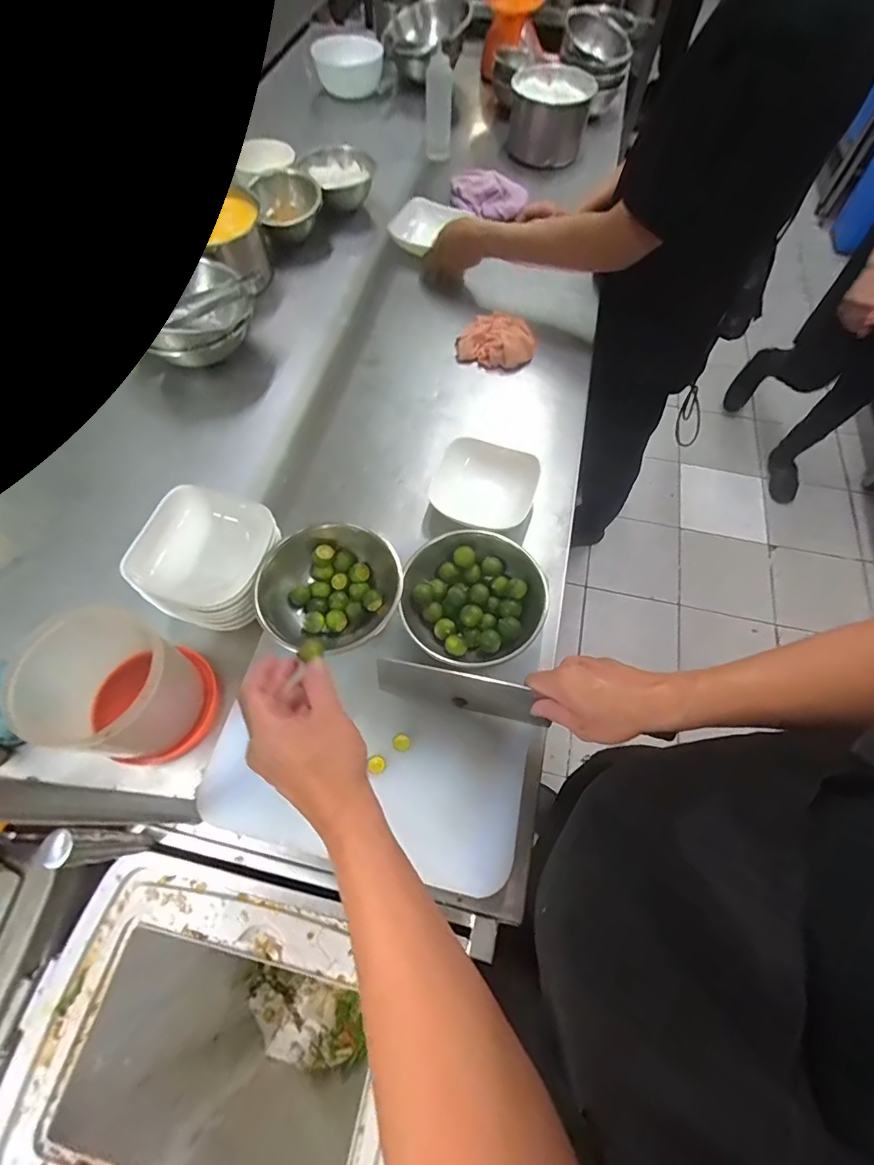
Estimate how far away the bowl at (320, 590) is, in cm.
59.5
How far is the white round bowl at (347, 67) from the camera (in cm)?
129.9
